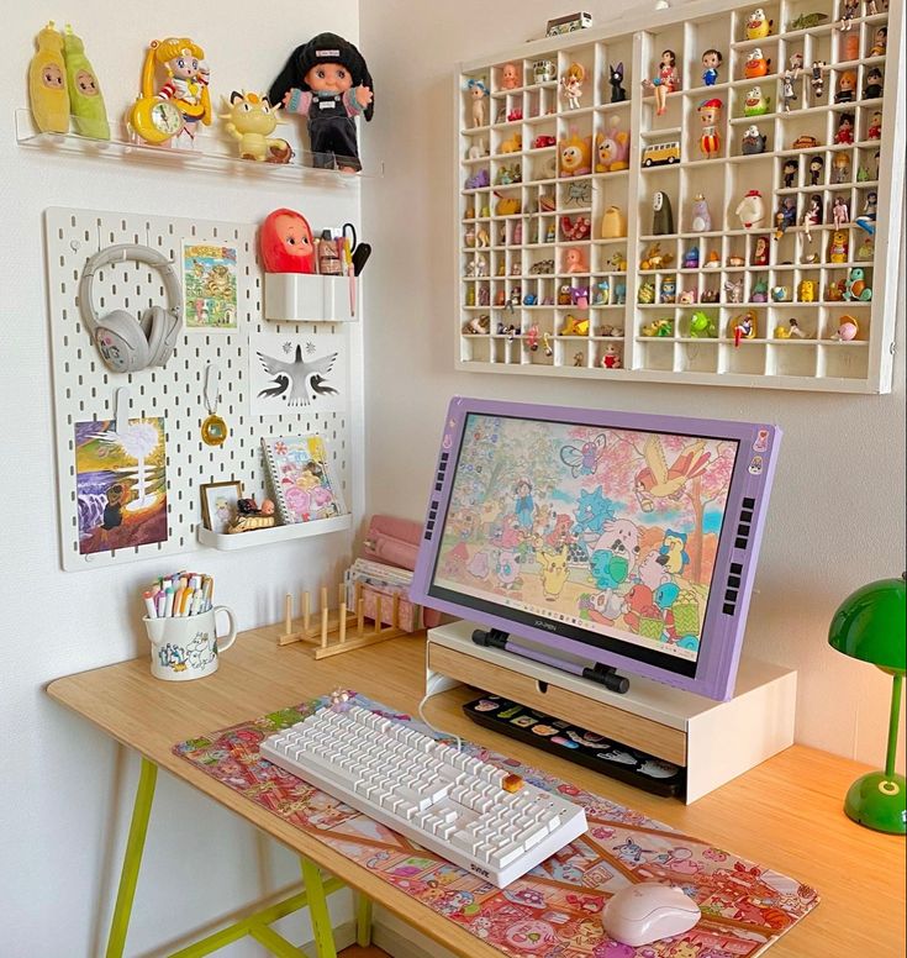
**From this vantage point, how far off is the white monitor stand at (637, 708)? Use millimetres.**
About 1845 millimetres.

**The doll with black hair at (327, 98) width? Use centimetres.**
Something like 16 centimetres.

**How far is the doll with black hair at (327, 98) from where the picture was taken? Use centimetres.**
It's roughly 240 centimetres from the lens.

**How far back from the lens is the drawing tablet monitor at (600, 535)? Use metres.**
Close to 1.95 metres.

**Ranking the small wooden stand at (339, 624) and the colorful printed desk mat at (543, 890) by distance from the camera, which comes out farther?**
The small wooden stand lies farther out.

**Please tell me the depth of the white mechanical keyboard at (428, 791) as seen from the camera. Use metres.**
It's 1.76 metres away.

